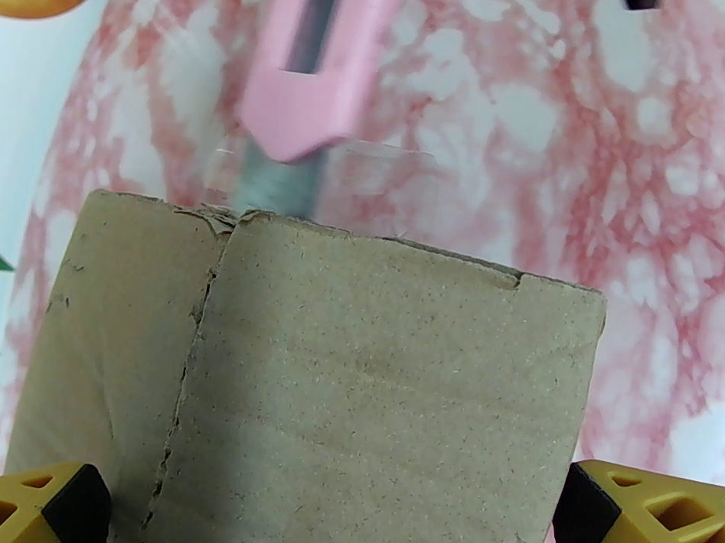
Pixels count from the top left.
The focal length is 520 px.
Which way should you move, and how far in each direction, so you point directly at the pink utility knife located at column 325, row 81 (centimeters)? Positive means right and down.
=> (0.6, -6.8)
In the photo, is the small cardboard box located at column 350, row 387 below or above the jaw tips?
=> above
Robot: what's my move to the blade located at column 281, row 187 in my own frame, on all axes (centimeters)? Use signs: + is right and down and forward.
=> (-0.2, -4.9, 2.9)
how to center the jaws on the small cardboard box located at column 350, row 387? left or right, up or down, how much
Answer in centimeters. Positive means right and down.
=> (0.9, -2.5)
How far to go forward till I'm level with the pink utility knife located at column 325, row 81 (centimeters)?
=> 3.1
